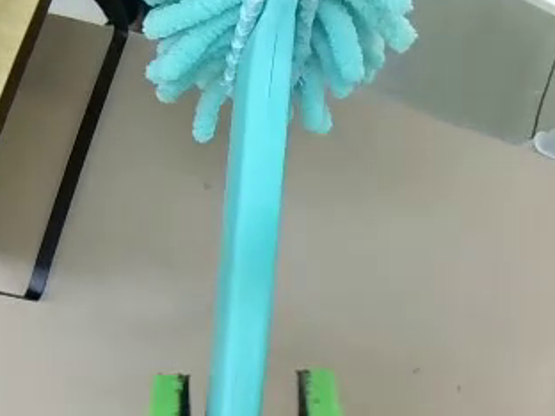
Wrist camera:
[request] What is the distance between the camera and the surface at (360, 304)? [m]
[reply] 0.430 metres
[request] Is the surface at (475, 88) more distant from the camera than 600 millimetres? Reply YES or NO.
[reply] YES
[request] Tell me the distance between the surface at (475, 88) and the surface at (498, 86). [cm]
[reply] 5.4 centimetres
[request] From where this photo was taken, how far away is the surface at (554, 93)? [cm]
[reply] 133.0 centimetres
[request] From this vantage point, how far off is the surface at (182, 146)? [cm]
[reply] 44.9 centimetres
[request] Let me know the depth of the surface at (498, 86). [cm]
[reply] 133.6 centimetres
